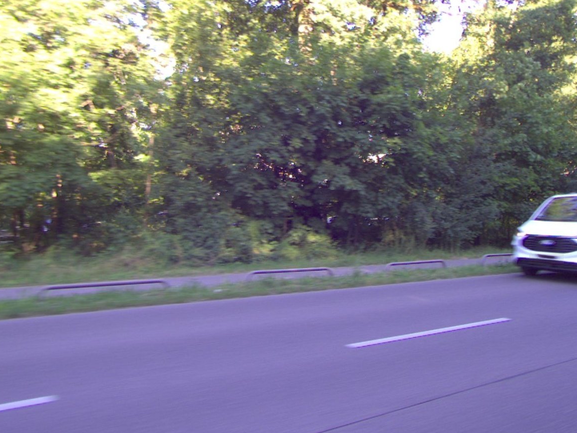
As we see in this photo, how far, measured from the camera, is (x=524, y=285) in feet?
32.4

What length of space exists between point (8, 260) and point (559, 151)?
22597 millimetres

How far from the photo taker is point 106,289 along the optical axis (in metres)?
7.51

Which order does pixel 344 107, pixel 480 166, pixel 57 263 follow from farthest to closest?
pixel 480 166
pixel 344 107
pixel 57 263

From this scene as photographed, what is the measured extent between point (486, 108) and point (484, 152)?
9.64 ft

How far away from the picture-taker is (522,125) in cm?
2109

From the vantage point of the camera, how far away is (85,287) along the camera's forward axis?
28.7 feet

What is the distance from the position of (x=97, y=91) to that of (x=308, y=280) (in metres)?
9.33

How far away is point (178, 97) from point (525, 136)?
1466 cm

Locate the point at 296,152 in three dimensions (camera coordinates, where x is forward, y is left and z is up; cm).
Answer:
(1531, -23, 192)

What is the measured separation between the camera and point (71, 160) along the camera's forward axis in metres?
11.4

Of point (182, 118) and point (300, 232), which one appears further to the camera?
point (300, 232)

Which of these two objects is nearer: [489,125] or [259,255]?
[259,255]

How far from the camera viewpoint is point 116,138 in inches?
940

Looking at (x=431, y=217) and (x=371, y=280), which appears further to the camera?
(x=431, y=217)

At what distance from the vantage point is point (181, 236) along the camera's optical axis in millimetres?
14326

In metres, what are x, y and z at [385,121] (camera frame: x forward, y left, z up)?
(15.10, -2.91, 2.76)

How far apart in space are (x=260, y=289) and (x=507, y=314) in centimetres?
380

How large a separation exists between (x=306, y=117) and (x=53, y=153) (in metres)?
7.10

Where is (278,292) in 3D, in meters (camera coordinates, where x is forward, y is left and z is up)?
(8.18, 0.18, -1.22)

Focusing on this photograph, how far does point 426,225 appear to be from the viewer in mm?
17179

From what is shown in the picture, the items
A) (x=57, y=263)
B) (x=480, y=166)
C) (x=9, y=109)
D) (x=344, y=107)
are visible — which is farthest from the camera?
(x=480, y=166)

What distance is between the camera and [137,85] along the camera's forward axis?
1123cm
